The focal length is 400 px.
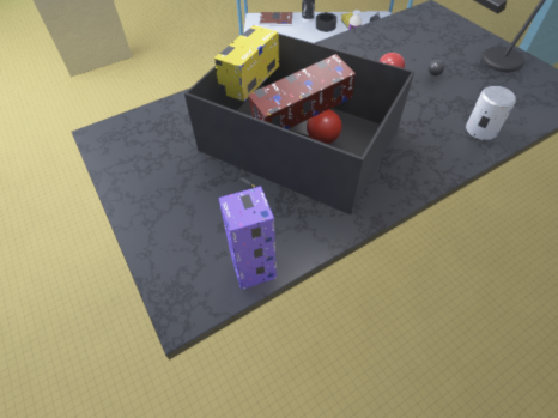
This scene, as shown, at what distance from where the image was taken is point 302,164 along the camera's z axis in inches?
31.58

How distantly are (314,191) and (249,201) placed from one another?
0.261m

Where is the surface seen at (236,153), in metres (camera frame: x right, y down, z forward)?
(-0.096, -0.125, 0.891)

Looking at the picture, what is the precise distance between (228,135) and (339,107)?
1.104 ft

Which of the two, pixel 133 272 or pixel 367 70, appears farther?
pixel 367 70

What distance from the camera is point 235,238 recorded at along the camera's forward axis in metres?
0.607

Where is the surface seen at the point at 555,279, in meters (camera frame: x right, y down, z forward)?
(1.010, 0.256, 1.474)

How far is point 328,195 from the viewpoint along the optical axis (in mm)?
834

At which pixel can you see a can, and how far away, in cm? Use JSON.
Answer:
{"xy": [490, 113], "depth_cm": 90.5}

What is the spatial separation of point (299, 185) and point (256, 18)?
1.580m

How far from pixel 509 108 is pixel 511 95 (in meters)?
0.036

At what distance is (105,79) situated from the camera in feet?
7.319

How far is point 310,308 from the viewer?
4.664ft

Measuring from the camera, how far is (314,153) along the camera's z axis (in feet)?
2.494

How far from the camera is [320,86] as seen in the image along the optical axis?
81.2 centimetres

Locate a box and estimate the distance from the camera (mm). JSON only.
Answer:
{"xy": [250, 236], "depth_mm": 617}

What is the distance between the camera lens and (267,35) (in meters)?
0.884
